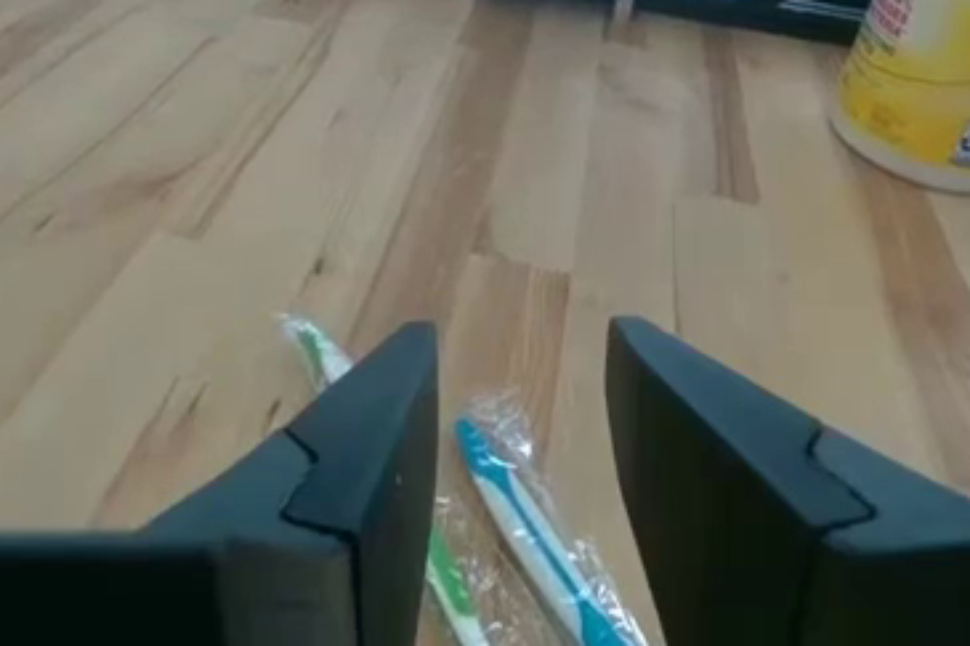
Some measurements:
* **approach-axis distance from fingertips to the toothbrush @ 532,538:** 113 mm.
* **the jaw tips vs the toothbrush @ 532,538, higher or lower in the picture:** Higher.
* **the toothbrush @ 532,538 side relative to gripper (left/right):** Right.
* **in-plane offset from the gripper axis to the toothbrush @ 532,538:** Right 14 mm and down 129 mm.
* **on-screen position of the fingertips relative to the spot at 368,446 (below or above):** Above.
